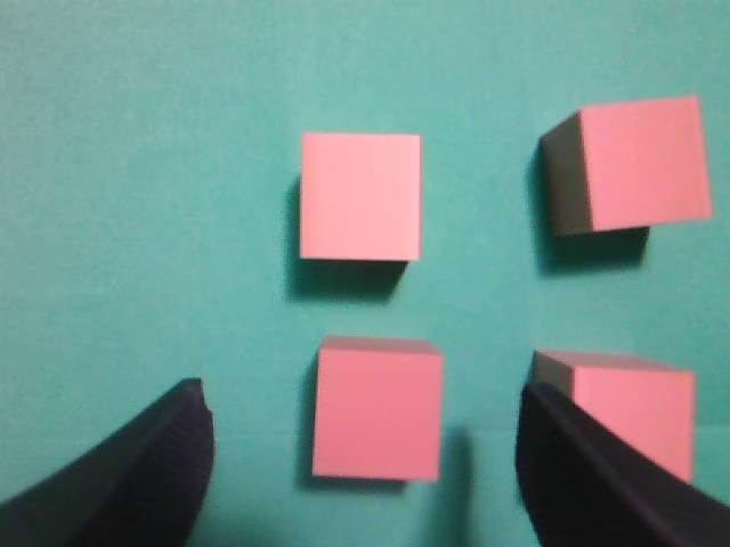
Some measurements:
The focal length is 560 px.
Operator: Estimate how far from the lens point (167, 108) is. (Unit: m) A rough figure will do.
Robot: approx. 0.17 meters
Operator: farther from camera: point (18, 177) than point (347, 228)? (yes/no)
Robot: yes
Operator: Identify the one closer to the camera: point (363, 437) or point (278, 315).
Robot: point (363, 437)
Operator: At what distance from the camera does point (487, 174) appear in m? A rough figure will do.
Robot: approx. 0.17 meters
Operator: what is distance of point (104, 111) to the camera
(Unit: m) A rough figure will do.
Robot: approx. 0.17 meters
